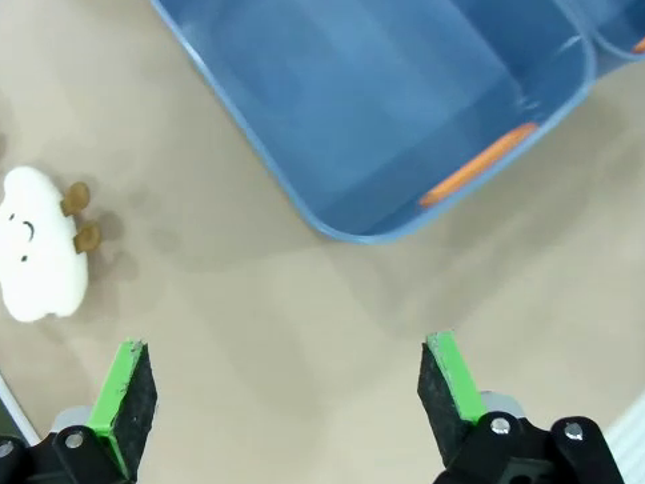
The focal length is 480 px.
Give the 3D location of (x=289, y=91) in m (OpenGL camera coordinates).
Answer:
(-0.021, 0.102, -0.317)

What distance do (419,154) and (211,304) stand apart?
0.17 m

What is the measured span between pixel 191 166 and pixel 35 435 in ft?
0.76

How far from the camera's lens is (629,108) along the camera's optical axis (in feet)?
1.12

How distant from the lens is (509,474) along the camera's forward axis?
94 millimetres

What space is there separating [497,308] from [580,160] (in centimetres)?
13.3

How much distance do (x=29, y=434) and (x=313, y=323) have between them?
223 millimetres

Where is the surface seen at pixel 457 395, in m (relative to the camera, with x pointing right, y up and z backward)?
(0.033, -0.038, -0.112)

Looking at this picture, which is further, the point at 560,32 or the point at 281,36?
the point at 281,36

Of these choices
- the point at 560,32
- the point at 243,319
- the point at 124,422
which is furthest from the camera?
the point at 243,319

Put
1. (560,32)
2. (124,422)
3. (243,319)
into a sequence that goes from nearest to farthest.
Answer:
(124,422) → (560,32) → (243,319)

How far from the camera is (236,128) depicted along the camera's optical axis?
0.32m

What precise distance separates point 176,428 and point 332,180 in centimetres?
19.9

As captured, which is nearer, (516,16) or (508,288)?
(516,16)

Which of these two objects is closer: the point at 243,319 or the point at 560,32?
the point at 560,32

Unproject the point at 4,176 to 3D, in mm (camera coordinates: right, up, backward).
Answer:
(-238, 47, -306)

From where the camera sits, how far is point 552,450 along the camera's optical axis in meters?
0.09

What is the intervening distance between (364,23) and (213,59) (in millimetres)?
111

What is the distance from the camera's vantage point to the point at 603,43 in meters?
0.24

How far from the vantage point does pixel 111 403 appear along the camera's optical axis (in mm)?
105

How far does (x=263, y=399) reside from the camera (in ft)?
1.01

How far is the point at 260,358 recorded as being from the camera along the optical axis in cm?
31.1

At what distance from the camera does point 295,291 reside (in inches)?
12.40
